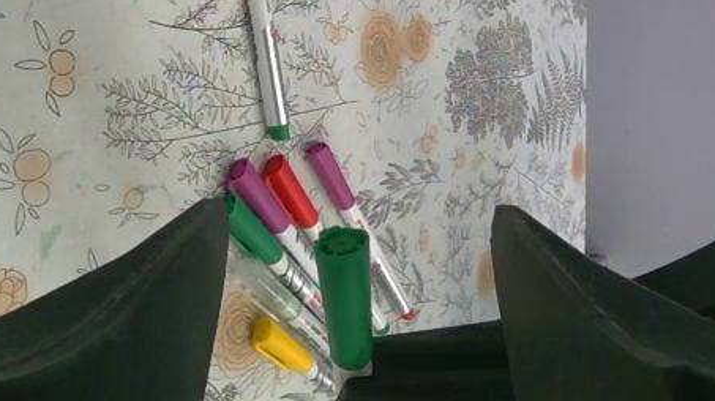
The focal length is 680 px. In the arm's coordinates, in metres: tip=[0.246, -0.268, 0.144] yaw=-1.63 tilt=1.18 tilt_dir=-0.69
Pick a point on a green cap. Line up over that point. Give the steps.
Green cap: at (343, 242)
Going straight down, the gripper lands at: (29, 177)
Gap right in the picture ≈ -0.002 m
Gap up in the picture ≈ -0.006 m
Picture right, in the arm's axes = (cos(yaw), sin(yaw)) = (cos(-1.63), sin(-1.63)) = (-0.059, -0.998)
Picture up, in the arm's axes = (-sin(yaw), cos(yaw)) = (0.998, -0.059)
Move = gap right * picture right + gap up * picture up = -0.002 * (-0.059, -0.998) + (-0.006) * (0.998, -0.059) = (-0.006, 0.002) m
New position = tip + move = (0.246, -0.268) + (-0.006, 0.002) = (0.240, -0.266) m
Distance to move = sqrt((-0.006)^2 + 0.002^2) = 0.006 m
Lined up before moving (within 0.02 m)? 0.006 < 0.02, so yes
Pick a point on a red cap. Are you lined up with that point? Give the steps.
Red cap: at (278, 174)
Going straight down, the gripper lands at: (29, 177)
Gap right in the picture ≈ 0.112 m
Gap up in the picture ≈ -0.006 m
Picture right, in the arm's axes = (cos(yaw), sin(yaw)) = (cos(-1.63), sin(-1.63)) = (-0.059, -0.998)
Picture up, in the arm's axes = (-sin(yaw), cos(yaw)) = (0.998, -0.059)
Move = gap right * picture right + gap up * picture up = 0.112 * (-0.059, -0.998) + (-0.006) * (0.998, -0.059) = (-0.013, -0.111) m
New position = tip + move = (0.246, -0.268) + (-0.013, -0.111) = (0.233, -0.379) m
Distance to move = sqrt((-0.013)^2 + (-0.111)^2) = 0.112 m
Lined up (within 0.02 m)? 0.112 >= 0.02, so no
